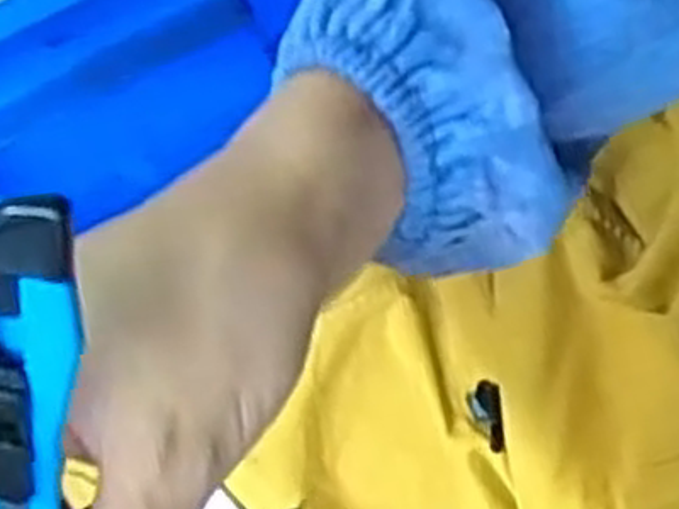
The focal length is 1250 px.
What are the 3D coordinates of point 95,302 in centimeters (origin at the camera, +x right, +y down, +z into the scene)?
(-4.7, 0.9, 24.3)

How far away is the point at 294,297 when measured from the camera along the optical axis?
0.837ft

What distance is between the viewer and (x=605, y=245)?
1.527 feet

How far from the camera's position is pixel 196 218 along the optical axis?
254mm

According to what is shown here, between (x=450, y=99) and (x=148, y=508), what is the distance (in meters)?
0.11

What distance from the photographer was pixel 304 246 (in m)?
0.26

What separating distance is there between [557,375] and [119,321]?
0.27 metres

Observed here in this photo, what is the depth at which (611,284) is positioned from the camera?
457 mm

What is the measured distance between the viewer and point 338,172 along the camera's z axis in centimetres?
27.1

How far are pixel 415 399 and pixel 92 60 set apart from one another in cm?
18.6

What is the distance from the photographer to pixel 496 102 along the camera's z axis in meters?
0.29

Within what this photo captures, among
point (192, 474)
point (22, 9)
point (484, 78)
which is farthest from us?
point (22, 9)

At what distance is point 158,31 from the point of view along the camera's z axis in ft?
1.43

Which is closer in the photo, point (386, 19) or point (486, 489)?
point (386, 19)

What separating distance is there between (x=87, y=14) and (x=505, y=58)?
183 mm

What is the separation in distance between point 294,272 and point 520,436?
0.832 feet

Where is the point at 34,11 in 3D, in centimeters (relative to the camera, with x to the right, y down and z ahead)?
(-9.8, -7.8, 40.6)

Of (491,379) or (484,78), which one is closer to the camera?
(484,78)

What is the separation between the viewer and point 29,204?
194mm

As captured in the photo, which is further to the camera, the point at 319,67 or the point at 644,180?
the point at 644,180

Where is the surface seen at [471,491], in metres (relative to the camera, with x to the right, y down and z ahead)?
(0.054, 0.097, 0.509)

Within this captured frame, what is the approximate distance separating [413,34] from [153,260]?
0.08m

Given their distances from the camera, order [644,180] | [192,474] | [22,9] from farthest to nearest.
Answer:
[644,180] → [22,9] → [192,474]
